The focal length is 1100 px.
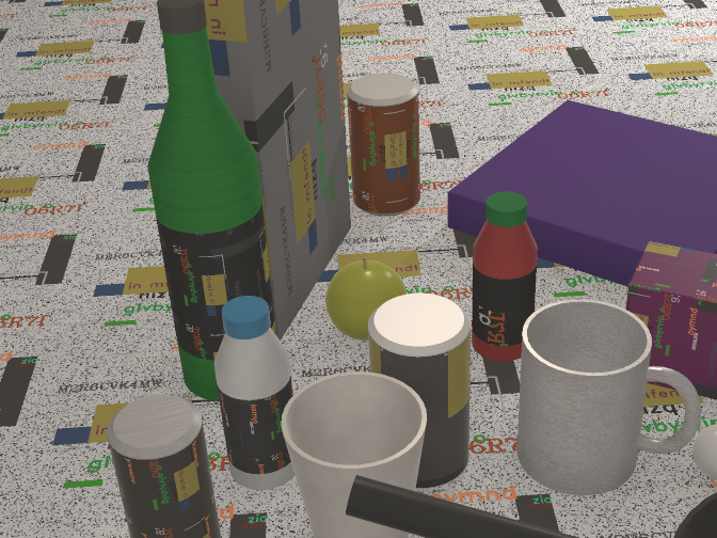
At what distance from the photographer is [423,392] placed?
0.694 metres

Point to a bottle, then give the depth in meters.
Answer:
(253,395), 0.706 meters

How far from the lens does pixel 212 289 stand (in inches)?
30.53

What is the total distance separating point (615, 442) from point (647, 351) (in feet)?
0.212

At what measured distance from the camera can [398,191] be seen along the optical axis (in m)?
1.034

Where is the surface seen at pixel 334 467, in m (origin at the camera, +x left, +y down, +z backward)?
(0.014, 0.113, -0.628)

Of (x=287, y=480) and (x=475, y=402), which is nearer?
(x=287, y=480)

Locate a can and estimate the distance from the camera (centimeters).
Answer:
(433, 369), 68.5 centimeters

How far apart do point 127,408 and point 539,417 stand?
0.876ft

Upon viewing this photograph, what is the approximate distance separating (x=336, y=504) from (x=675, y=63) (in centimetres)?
86.7

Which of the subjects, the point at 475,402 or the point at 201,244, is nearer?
the point at 201,244

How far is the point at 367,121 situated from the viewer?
99.5cm

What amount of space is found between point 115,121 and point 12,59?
26.5 cm

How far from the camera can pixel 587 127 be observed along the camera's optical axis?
3.614ft

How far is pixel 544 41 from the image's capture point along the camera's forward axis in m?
1.397

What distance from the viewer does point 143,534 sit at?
0.631 m

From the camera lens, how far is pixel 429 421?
70.8cm

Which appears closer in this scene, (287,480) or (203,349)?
(287,480)

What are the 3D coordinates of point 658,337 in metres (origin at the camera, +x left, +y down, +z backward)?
(-0.219, 0.050, -0.801)
